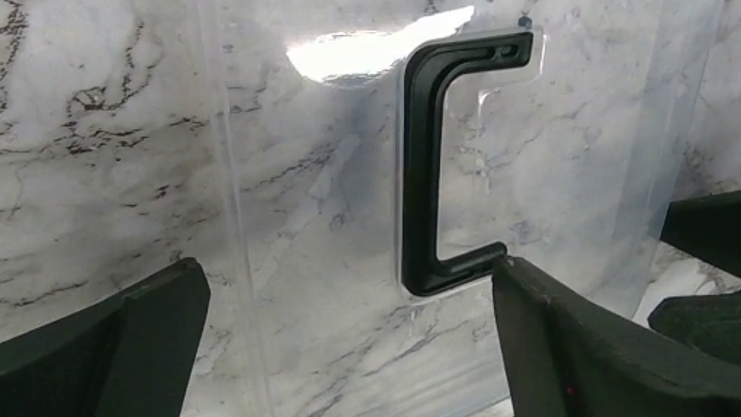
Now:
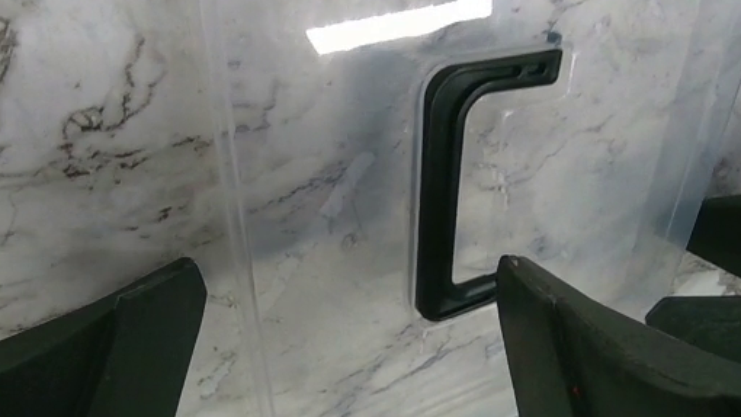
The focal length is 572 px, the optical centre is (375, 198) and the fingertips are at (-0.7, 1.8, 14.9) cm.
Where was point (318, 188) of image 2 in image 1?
[308, 169]
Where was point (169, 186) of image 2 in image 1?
[167, 165]
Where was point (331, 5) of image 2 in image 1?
out of view
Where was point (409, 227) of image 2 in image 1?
[393, 207]
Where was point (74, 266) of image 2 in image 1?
[77, 241]
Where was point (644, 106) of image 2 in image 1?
[616, 95]
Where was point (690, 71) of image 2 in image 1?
[659, 62]
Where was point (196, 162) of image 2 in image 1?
[192, 141]
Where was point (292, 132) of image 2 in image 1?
[282, 114]
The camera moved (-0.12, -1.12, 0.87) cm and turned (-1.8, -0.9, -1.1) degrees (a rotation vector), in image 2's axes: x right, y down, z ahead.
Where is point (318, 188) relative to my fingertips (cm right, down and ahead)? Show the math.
Match in image 1: (308, 169)
Lens distortion: small
Without the rotation = (308, 169) rotated by (1.8, 0.9, 1.1) degrees = (318, 150)
Parallax in y = 150 - 188 = -38 px
Pixels from centre = 150 - 198 = -48 px
Depth = (focal length * move down - pixels from centre * move ahead) / parallax = (572 * (-1.12) - (-48) * 0.87) / (-38) = (-640.64 - (-41.76)) / (-38) = -598.88 / (-38) = 15.8 cm
Right of the camera = (x - centre x) * depth / focal length = (318 - 375) * 15.8 / 572 = -1.6 cm
Down from the camera = (y - centre y) * depth / focal length = (188 - 198) * 15.8 / 572 = -0.3 cm
From the fingertips = (right, down, depth) - fingertips = (-1.6, -0.3, 15.8) - (-0.7, 1.8, 14.9) = (-0.9, -2.1, 0.9) cm
Would closing now pinch that exact spot? no
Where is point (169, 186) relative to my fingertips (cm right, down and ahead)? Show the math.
Match in image 1: (167, 165)
Lens distortion: small
Without the rotation = (167, 165) rotated by (1.8, 0.9, 1.1) degrees = (177, 143)
Parallax in y = 143 - 186 = -43 px
Pixels from centre = 143 - 198 = -55 px
Depth = (focal length * move down - pixels from centre * move ahead) / parallax = (572 * (-1.12) - (-55) * 0.87) / (-43) = (-640.64 - (-47.85)) / (-43) = -592.79 / (-43) = 13.8 cm
Right of the camera = (x - centre x) * depth / focal length = (169 - 375) * 13.8 / 572 = -5.0 cm
Down from the camera = (y - centre y) * depth / focal length = (186 - 198) * 13.8 / 572 = -0.3 cm
From the fingertips = (right, down, depth) - fingertips = (-5.0, -0.3, 13.8) - (-0.7, 1.8, 14.9) = (-4.3, -2.1, -1.1) cm
Would closing now pinch that exact spot? no
